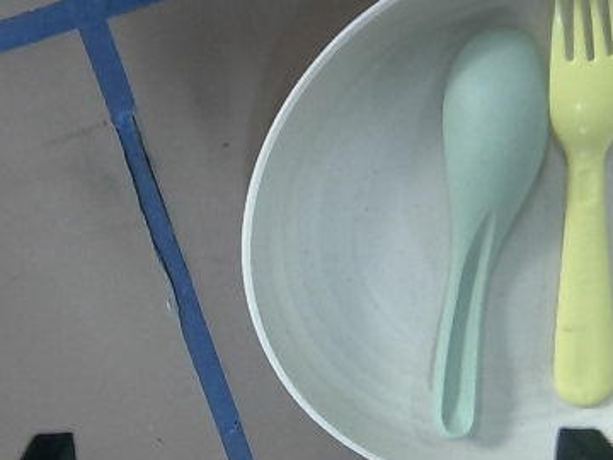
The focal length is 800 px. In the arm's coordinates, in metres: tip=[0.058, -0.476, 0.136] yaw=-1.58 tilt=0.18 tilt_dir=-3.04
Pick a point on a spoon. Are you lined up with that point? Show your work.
Spoon: at (496, 91)
Going straight down, the gripper lands at: (291, 216)
Gap right in the picture ≈ 0.066 m
Gap up in the picture ≈ 0.043 m
Picture right, in the arm's axes = (cos(yaw), sin(yaw)) = (cos(-1.58), sin(-1.58)) = (-0.009, -1.000)
Picture up, in the arm's axes = (-sin(yaw), cos(yaw)) = (1.000, -0.009)
Move = gap right × picture right + gap up × picture up = 0.066 × (-0.009, -1.000) + 0.043 × (1.000, -0.009) = (0.042, -0.066) m
Goal = tip + move = (0.058, -0.476) + (0.042, -0.066) = (0.100, -0.542) m
Distance to move = √(0.042² + (-0.066)²) = 0.078 m
Lined up (within 0.02 m)? 0.078 ≥ 0.02, so no
